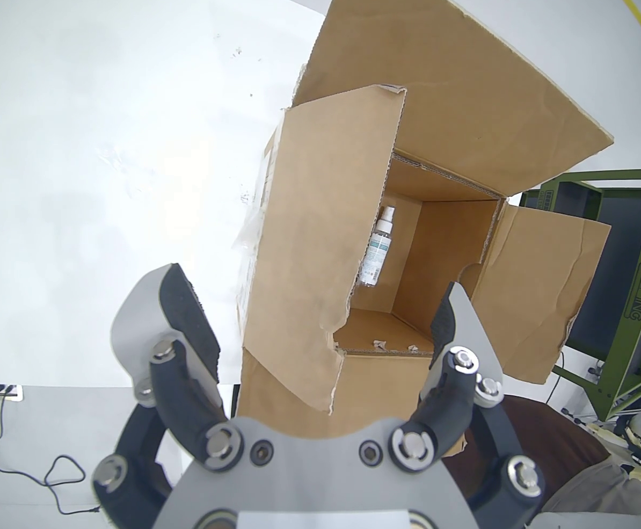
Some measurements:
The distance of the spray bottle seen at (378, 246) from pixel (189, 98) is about 13.5 inches.
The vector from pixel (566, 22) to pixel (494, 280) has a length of 82.8 inches.
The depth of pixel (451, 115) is 8.9 inches.
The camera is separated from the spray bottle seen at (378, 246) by 16.9 inches.
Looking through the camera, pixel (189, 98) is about 13.0 inches away.
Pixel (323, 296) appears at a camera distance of 7.1 inches.
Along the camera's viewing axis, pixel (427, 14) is 6.1 inches out.
